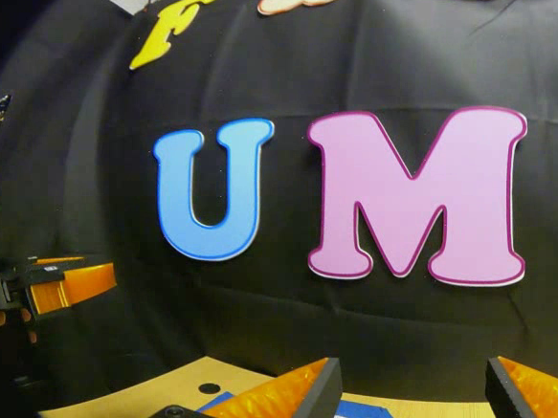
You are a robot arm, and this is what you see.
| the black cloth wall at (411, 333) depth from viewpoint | 44.1 cm |
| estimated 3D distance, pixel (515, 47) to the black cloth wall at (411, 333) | 61.2 cm |
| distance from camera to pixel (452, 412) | 38.9 cm |
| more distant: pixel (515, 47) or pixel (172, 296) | Pixel (172, 296) |
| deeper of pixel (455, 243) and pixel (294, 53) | Pixel (294, 53) |
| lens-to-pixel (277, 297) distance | 56.9 cm |
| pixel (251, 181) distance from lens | 57.8 cm |
